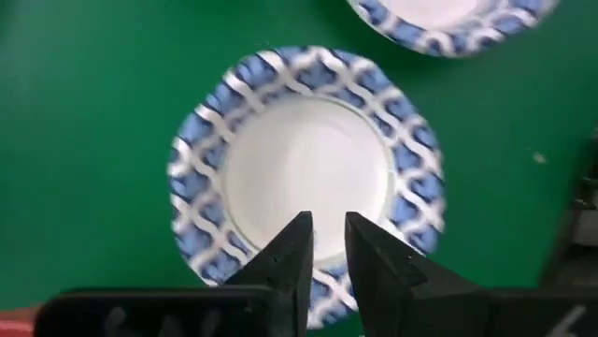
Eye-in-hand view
Please tell me the depth of pixel (89, 232) as seen from the camera. In centimeters, please. Answer: approximately 23 centimetres
Range to pixel (202, 64)? In centimeters, please. Answer: approximately 23 centimetres
What is the Euclidean distance between pixel (504, 160) and pixel (89, 232)? In centimeters, please. Answer: approximately 34 centimetres
quick q: pixel (360, 181) under 30 centimetres from the cam? Write 1 for yes and 0 for no. Answer: 1
the depth at pixel (476, 277)? In centimeters, please. Answer: approximately 26 centimetres
